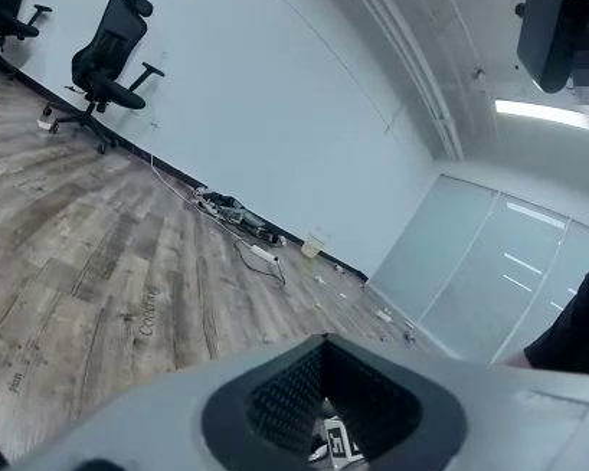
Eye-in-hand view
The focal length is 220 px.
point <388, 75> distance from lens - 238.8 centimeters.
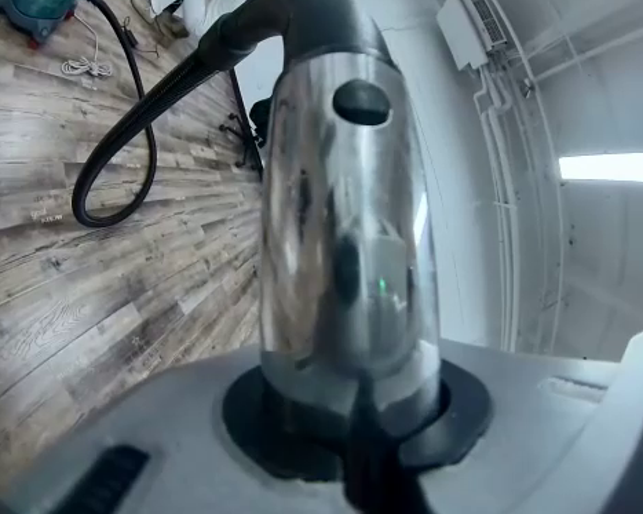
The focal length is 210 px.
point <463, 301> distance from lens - 279.5 centimeters.
